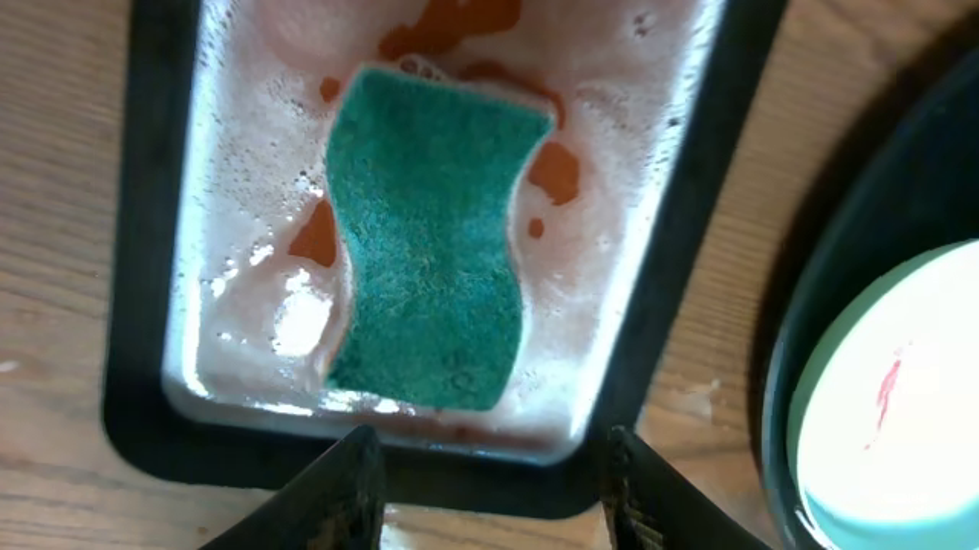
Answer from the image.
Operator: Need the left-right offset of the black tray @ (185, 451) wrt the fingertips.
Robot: left: 111 mm
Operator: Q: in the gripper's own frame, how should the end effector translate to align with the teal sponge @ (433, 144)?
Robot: left: 20 mm and up: 38 mm
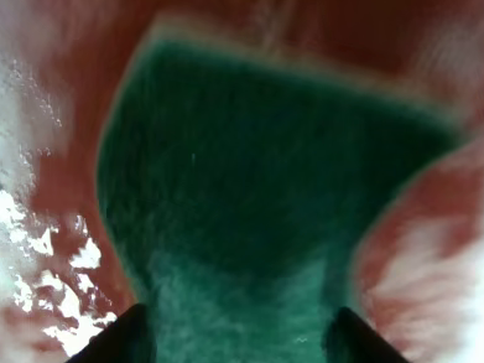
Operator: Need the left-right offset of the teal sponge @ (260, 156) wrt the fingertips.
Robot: right: 6 mm
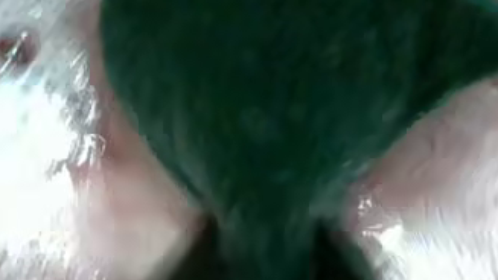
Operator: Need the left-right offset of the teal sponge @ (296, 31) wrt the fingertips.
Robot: right: 6 mm
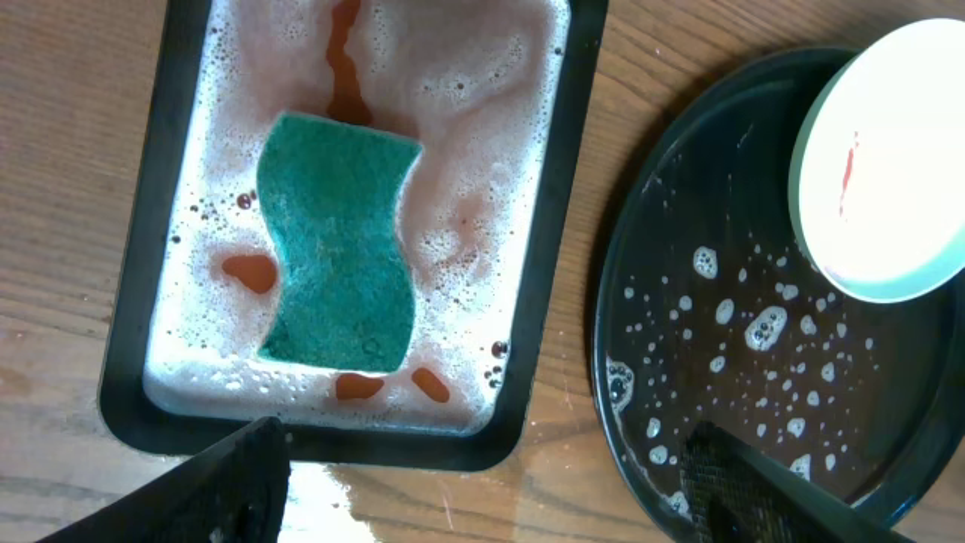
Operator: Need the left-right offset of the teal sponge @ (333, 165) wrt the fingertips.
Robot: left: 70 mm
